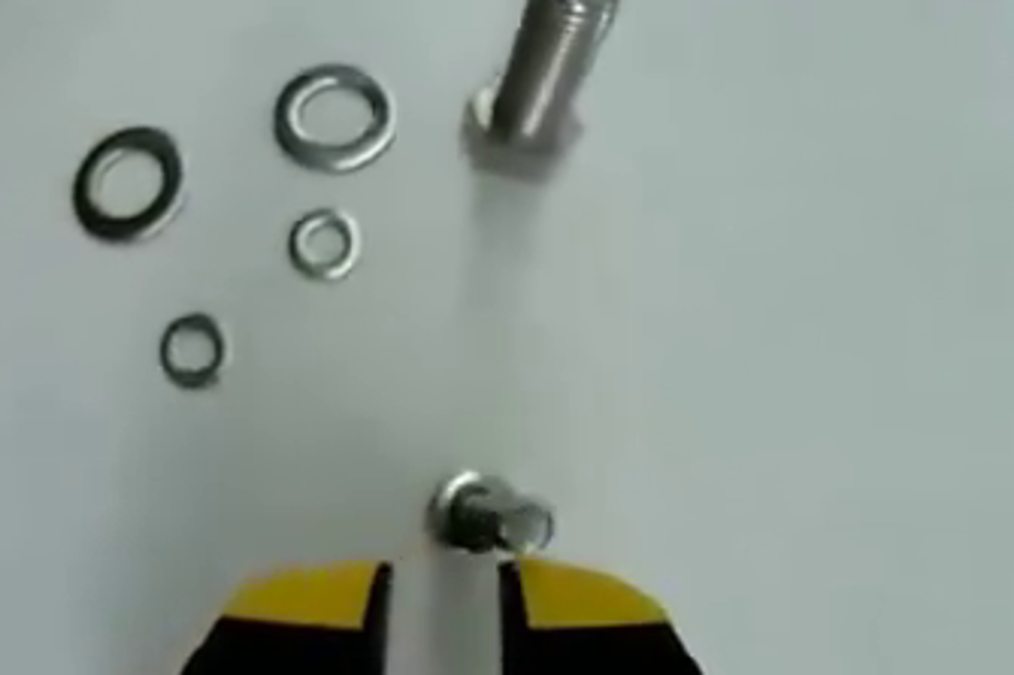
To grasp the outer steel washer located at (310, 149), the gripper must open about 35 mm.
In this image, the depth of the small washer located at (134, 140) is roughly 171 mm.
